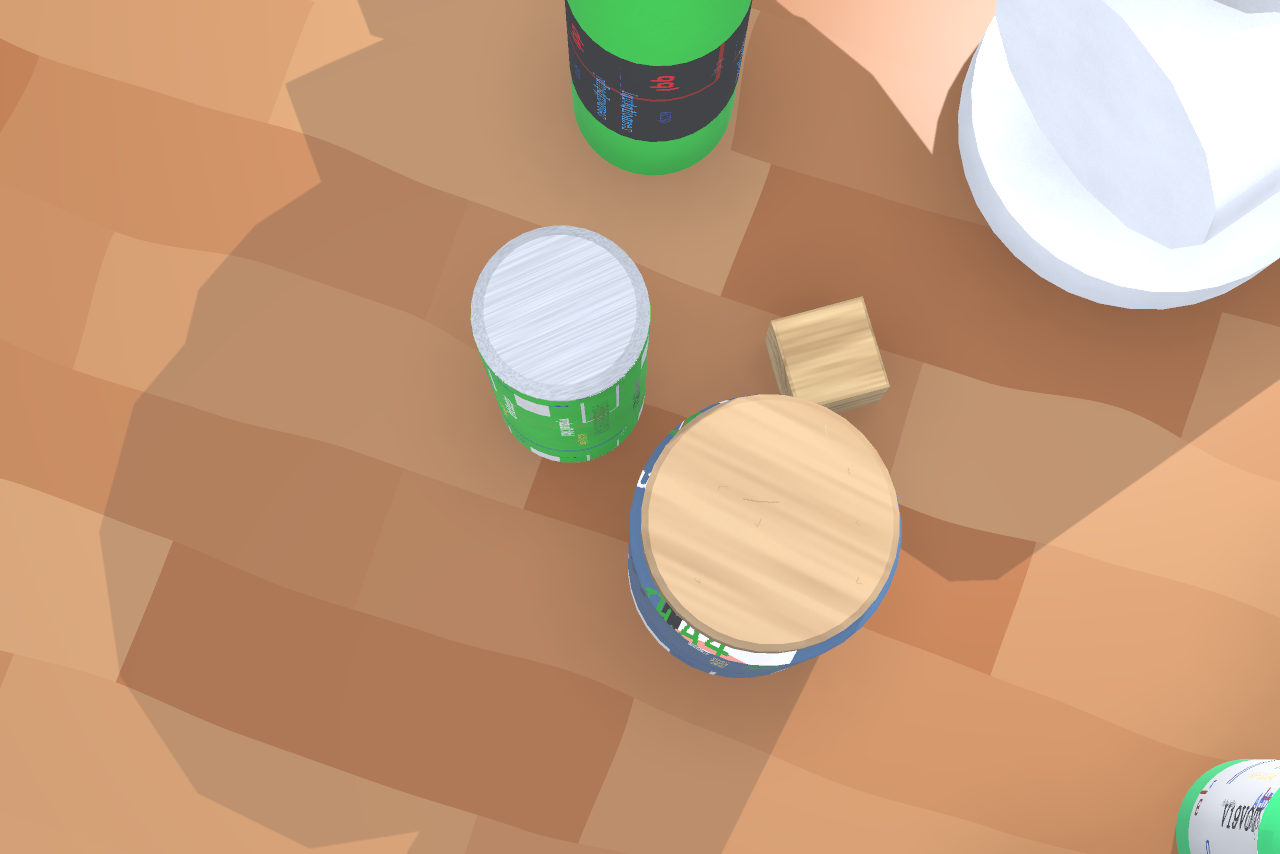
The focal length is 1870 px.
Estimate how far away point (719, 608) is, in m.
0.524
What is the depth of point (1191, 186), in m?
0.550
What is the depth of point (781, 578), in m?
0.525
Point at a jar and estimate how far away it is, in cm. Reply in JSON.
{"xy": [761, 535], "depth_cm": 52.7}
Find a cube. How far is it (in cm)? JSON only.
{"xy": [828, 356], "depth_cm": 65.0}
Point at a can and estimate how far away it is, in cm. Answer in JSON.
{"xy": [564, 340], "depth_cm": 54.7}
